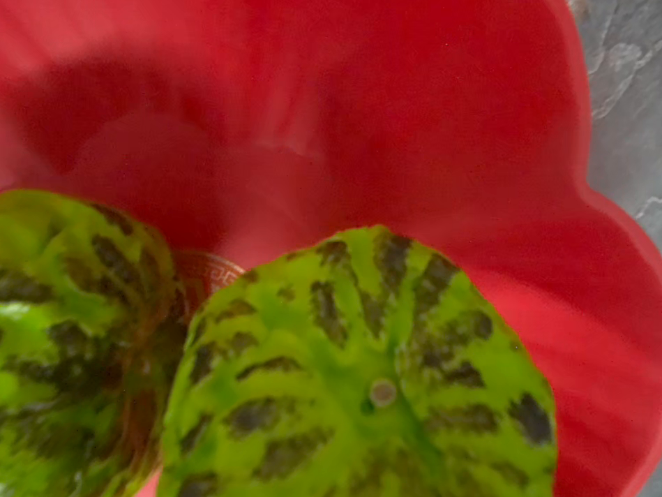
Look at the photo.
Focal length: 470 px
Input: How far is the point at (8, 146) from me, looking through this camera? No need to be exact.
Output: The z-distance from the camera to the point at (8, 146) is 13 centimeters.
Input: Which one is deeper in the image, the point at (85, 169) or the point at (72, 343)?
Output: Between the point at (72, 343) and the point at (85, 169), the object deeper in the scene is the point at (85, 169).
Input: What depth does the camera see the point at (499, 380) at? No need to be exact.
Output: The distance from the camera to the point at (499, 380) is 7 centimeters.
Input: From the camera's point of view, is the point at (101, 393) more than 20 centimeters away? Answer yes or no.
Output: no
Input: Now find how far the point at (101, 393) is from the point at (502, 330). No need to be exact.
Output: In the real scene, the point at (502, 330) and the point at (101, 393) are separated by 8 centimeters, point to point.
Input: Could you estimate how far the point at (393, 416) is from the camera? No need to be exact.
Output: As far as I can tell, the point at (393, 416) is 7 centimeters from the camera.
